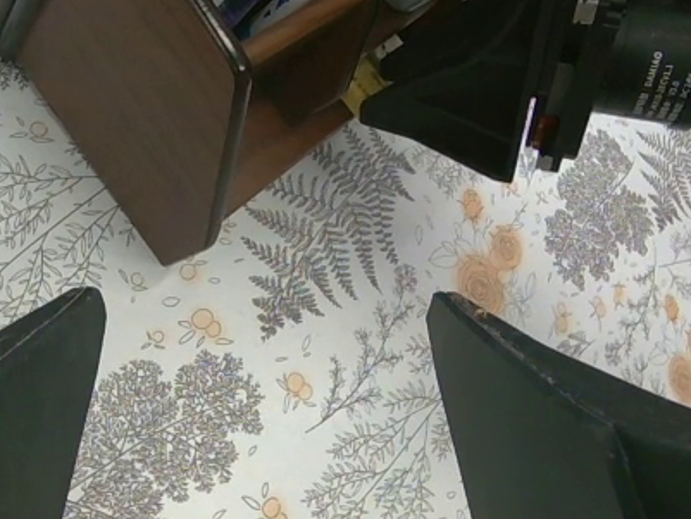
[INFO] 3D distance between the spot at column 266, row 457 and the spot at column 71, row 318: 22.4cm.
[INFO] depth to the spot at column 266, row 457: 33.1cm.
[INFO] z offset the spot at column 395, row 228 from the spot at column 538, row 483: 31.8cm.
[INFO] the spot at column 505, row 390 distance from lens: 10.7cm.
